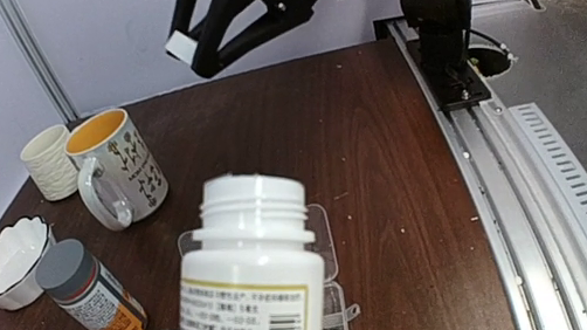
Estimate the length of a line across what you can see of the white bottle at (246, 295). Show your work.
True size ≈ 3.0 cm
Endpoints: (181, 295), (322, 295)
Size in the image = 322 - 181 = 141 px
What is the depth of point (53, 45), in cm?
79.0
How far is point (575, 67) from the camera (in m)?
0.40
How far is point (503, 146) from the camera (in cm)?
35.8
